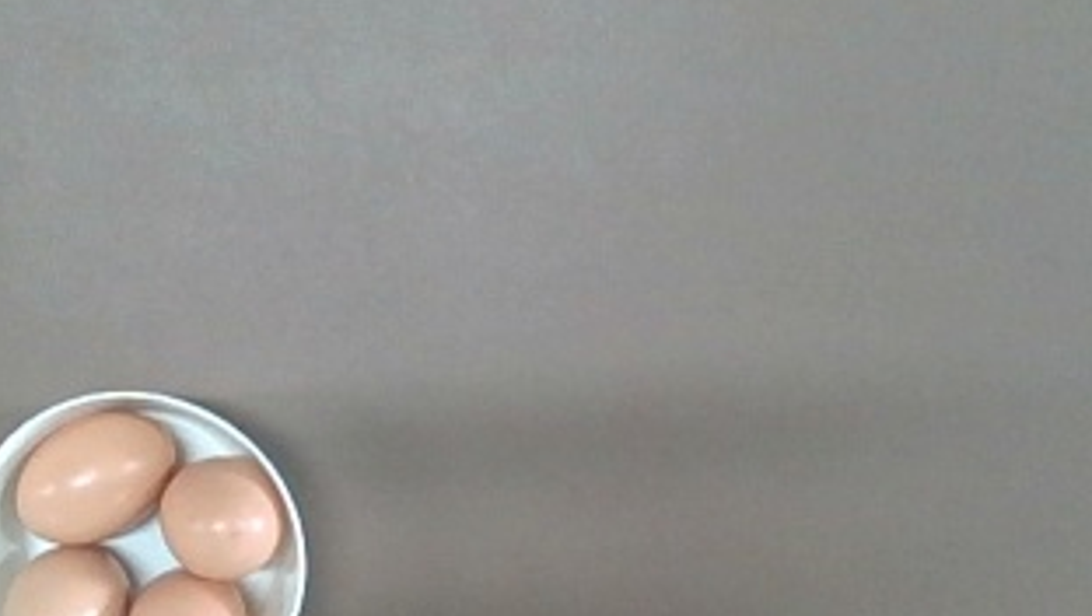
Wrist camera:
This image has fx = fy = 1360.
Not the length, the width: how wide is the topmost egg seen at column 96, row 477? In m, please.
Just about 0.040 m.
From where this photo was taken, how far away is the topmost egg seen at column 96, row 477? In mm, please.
About 467 mm.
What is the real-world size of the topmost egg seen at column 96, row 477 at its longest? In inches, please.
Maybe 2.2 in.
